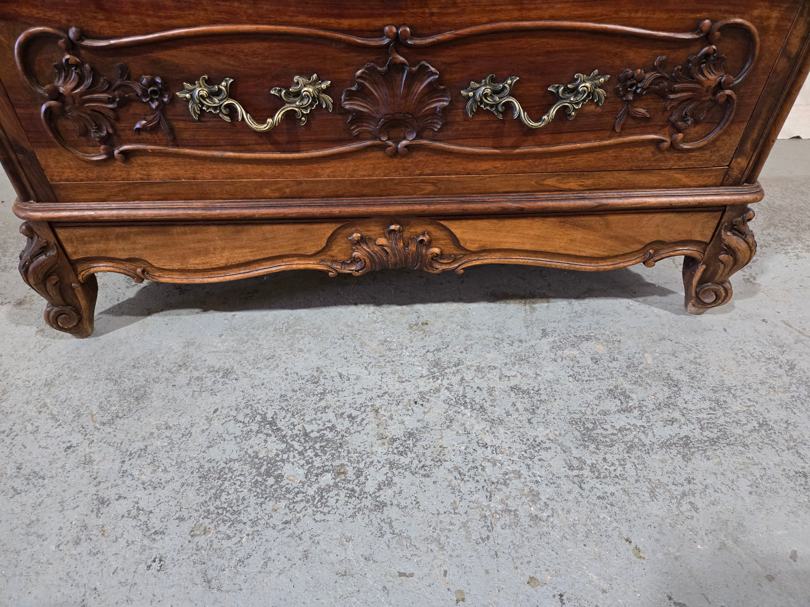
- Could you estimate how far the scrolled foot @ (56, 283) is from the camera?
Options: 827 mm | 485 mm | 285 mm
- 827 mm
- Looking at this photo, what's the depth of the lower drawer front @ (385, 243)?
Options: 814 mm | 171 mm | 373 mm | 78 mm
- 814 mm
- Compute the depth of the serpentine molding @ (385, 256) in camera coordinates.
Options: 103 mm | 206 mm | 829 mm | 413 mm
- 829 mm
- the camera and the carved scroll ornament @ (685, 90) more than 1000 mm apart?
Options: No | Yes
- No
